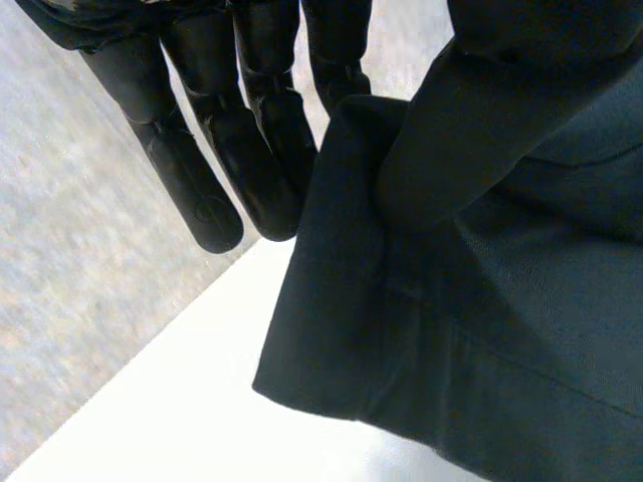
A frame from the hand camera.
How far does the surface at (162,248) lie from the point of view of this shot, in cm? approx. 64.4 centimetres
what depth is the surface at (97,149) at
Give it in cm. approx. 58.1 centimetres
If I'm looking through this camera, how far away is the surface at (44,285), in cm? approx. 56.1 centimetres
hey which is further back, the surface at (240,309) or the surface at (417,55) the surface at (417,55)
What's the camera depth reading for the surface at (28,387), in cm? approx. 56.2 centimetres
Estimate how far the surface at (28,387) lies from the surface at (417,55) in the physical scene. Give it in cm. approx. 97.7 centimetres
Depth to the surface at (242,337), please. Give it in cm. approx. 56.2 centimetres
